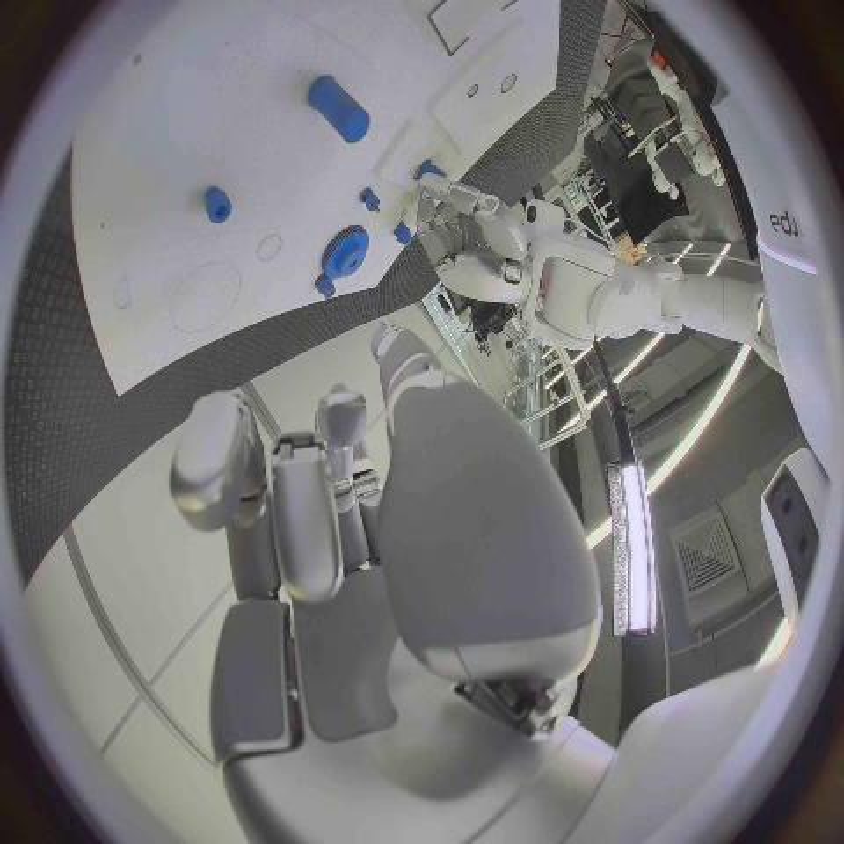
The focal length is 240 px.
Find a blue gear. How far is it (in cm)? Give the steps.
Location: (347, 250)
Endpoints: (324, 273), (365, 232)
Span in pixels = √((365 − 324)² + (273 − 232)²) = 58 px
Actual span ≈ 6.0 cm
Distance = focal length × actual span ÷ span in pixels = 240 × 6.0 ÷ 58 = 24.8 cm
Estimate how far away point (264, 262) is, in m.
0.170
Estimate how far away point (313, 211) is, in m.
0.167
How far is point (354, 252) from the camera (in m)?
0.236
